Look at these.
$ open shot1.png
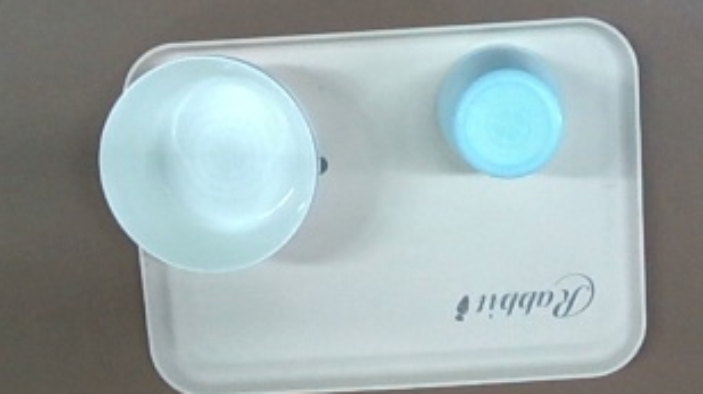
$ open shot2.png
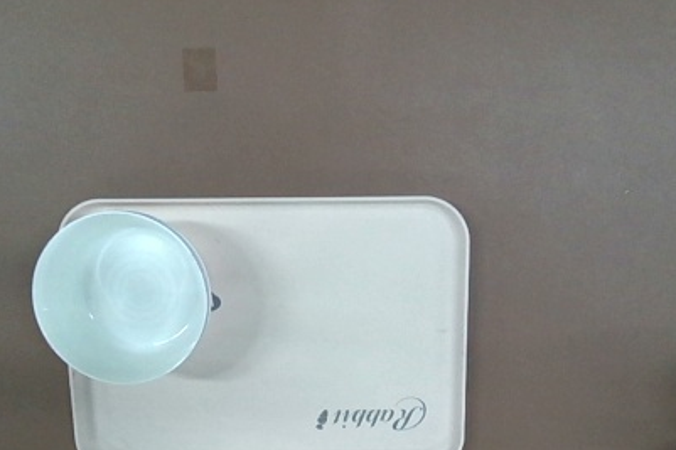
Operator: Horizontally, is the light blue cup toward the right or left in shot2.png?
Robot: left
